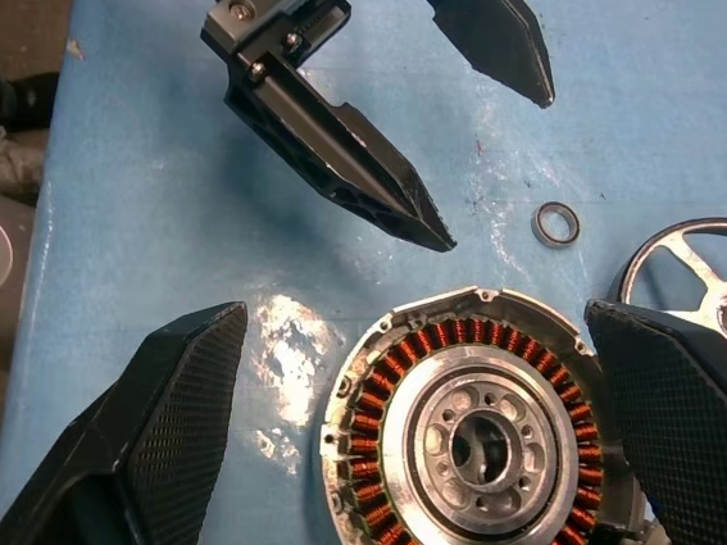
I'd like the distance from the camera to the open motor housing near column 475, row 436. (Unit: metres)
Roughly 0.152 metres.
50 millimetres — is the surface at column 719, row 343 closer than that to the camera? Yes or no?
No
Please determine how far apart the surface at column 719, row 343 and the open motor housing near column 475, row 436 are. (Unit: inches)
Best guess: 3.5 inches.
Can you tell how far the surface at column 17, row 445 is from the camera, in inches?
It's roughly 5.9 inches from the lens.
